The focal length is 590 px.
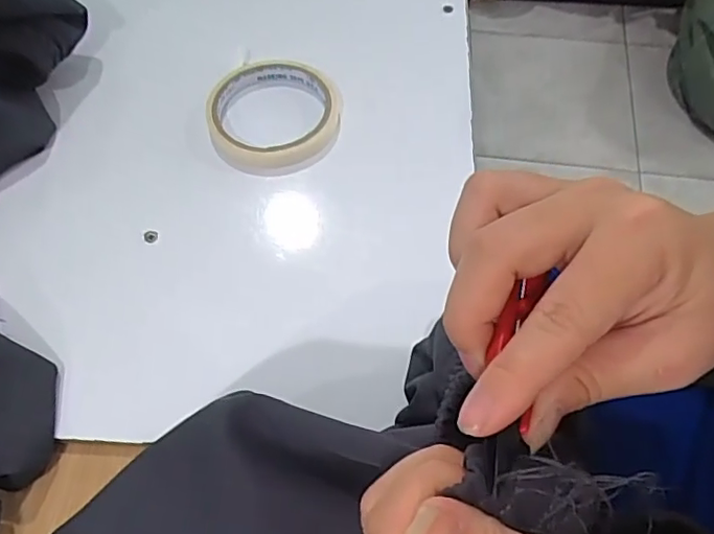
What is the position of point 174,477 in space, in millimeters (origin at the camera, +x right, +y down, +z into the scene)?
(-78, 90, 252)

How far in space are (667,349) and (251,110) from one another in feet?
1.126

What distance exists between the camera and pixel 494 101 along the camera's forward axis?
1.476 meters

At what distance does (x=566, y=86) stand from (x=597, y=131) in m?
0.152

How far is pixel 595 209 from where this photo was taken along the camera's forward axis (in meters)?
0.194

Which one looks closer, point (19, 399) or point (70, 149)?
point (19, 399)

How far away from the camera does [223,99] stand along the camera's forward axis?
43.2cm

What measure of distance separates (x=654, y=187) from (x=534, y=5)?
0.586 metres

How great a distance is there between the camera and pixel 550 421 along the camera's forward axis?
185 mm

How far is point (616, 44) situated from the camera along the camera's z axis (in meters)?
1.528

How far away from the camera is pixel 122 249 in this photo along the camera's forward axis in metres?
0.384

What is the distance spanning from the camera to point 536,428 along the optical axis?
18.4 cm

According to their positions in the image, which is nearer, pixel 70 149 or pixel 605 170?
pixel 70 149

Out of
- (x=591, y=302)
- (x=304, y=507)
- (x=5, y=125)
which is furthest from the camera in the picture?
(x=5, y=125)

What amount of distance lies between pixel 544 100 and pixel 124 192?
1274mm

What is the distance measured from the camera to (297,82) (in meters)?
0.446

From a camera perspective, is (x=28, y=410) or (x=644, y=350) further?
(x=28, y=410)

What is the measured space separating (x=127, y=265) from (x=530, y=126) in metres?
1.247

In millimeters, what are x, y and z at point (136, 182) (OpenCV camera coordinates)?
(-154, -59, 412)

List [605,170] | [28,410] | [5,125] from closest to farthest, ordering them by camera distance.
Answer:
1. [28,410]
2. [5,125]
3. [605,170]

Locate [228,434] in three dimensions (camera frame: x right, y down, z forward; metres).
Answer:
(-0.056, 0.073, 0.258)

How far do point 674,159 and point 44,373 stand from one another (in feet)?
4.558

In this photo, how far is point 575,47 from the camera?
1526mm
